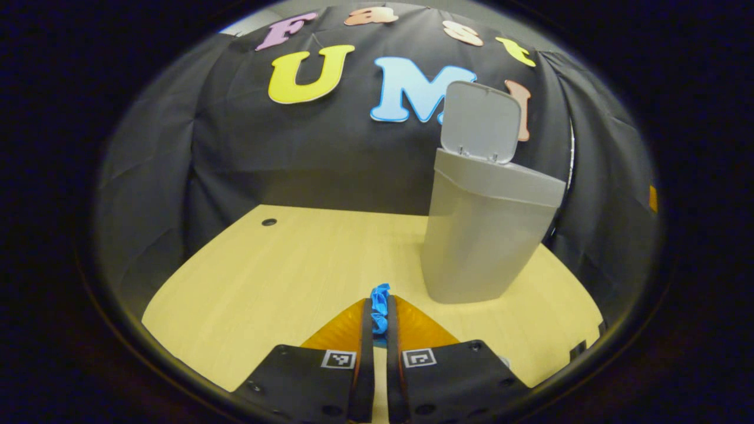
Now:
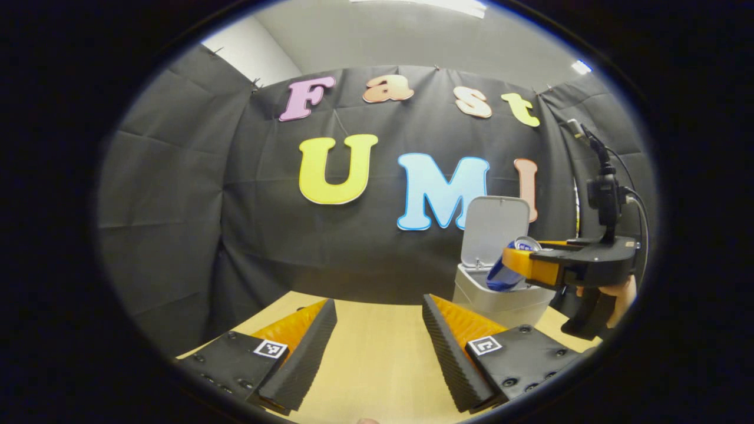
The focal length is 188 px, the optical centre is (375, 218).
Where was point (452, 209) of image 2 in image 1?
[433, 105]
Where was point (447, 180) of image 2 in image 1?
[429, 80]
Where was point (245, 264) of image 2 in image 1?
[216, 186]
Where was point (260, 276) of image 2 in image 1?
[229, 194]
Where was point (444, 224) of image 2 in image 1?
[424, 118]
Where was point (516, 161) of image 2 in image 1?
[507, 81]
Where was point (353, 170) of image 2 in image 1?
[325, 71]
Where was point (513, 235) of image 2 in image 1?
[502, 129]
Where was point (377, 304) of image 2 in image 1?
[350, 212]
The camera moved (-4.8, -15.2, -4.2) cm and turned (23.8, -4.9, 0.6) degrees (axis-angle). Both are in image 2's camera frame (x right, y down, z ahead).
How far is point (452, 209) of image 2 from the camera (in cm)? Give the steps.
In image 1: (433, 105)
Lens distortion: too large to triangulate
Depth by eye ≈ 70.5 cm
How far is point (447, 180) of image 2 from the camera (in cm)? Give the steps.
In image 1: (429, 80)
Lens distortion: too large to triangulate
Depth by eye ≈ 72.0 cm
